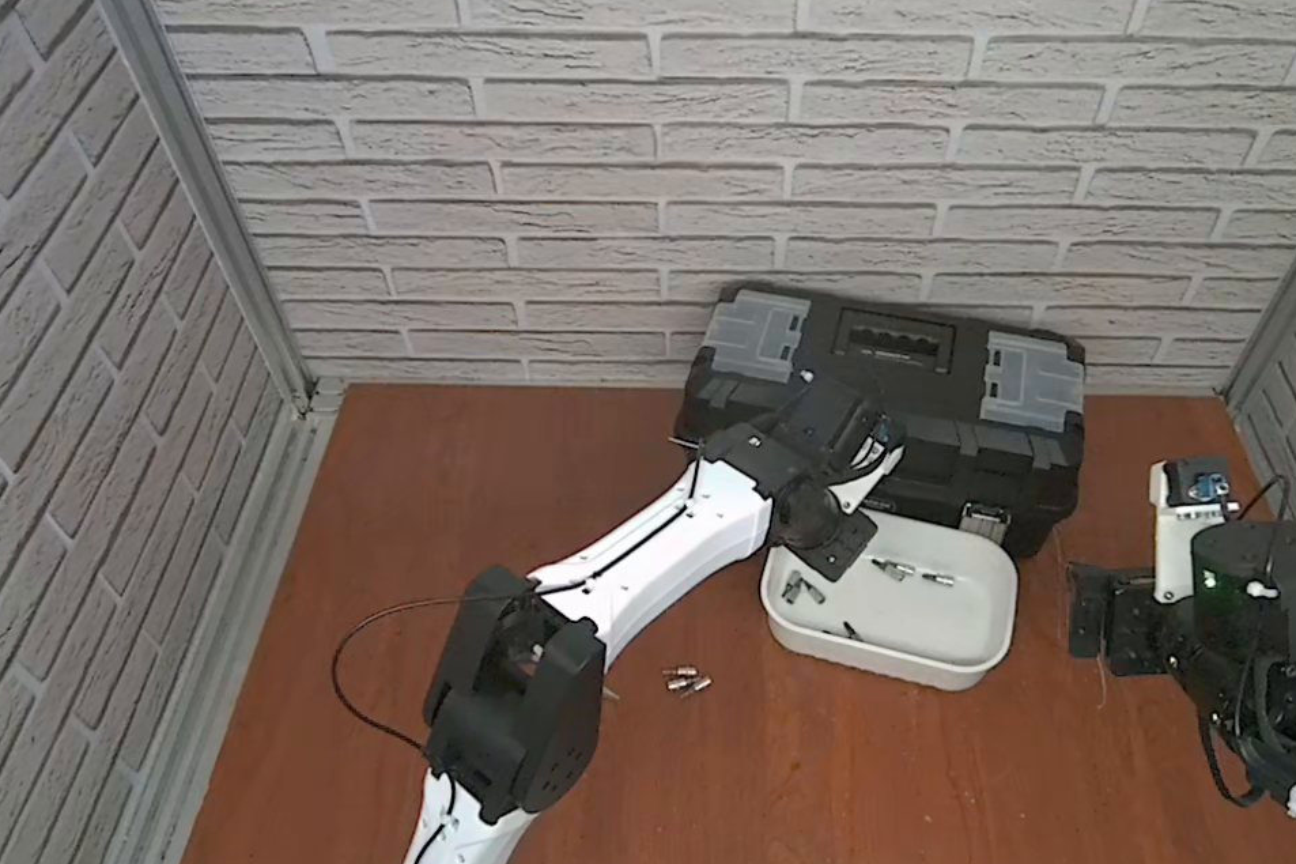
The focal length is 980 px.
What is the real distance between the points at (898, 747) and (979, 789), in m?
0.082
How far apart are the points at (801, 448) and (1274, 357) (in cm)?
75.0
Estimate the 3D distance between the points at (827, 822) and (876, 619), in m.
0.217
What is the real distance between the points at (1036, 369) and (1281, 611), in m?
0.539
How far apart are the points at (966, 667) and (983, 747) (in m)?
0.089
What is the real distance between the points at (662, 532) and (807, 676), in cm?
40.8
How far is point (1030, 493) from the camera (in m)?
0.960
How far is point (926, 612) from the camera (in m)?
1.030
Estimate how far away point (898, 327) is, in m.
1.040
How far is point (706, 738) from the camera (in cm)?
94.4
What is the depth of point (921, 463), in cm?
96.8
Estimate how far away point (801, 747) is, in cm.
93.3
